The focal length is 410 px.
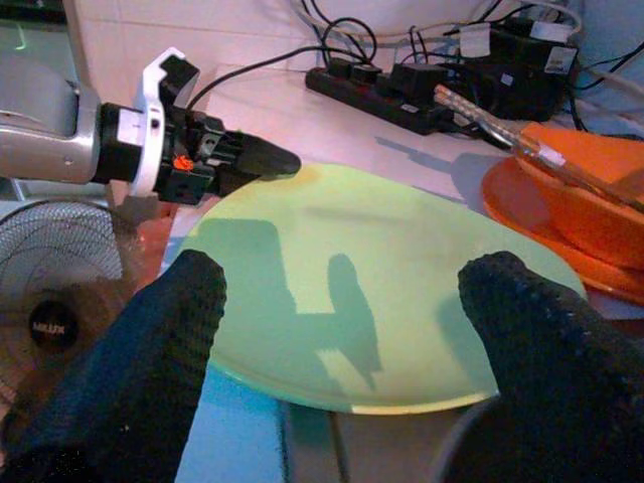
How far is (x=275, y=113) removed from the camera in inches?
20.46

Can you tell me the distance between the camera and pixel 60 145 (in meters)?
0.219

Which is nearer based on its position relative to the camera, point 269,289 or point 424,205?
point 269,289

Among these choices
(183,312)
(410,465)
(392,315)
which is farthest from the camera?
(392,315)

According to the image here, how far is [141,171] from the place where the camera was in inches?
9.59

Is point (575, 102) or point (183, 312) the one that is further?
point (575, 102)

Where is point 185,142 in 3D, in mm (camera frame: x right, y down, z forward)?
(-85, -58, 256)

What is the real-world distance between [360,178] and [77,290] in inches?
27.89

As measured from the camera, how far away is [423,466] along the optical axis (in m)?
0.159

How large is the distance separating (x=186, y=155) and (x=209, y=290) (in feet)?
0.614

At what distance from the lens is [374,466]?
15.6 cm

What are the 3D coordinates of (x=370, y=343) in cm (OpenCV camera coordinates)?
(2.6, 5.4, 19.6)

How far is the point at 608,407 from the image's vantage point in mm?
58

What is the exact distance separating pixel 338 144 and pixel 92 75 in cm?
56.8

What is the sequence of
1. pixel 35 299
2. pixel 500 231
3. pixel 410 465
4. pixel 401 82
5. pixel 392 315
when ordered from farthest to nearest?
pixel 35 299 → pixel 401 82 → pixel 500 231 → pixel 392 315 → pixel 410 465

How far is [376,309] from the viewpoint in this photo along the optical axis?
215 millimetres

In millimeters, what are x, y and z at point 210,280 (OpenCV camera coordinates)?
(-24, 11, 91)

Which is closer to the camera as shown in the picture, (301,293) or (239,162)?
(301,293)

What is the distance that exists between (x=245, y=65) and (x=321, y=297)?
1.956ft

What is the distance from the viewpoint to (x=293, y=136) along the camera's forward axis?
45.9 cm

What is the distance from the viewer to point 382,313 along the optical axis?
0.212 metres

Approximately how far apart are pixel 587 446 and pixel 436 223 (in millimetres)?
227

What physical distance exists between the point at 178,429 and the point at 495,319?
67mm
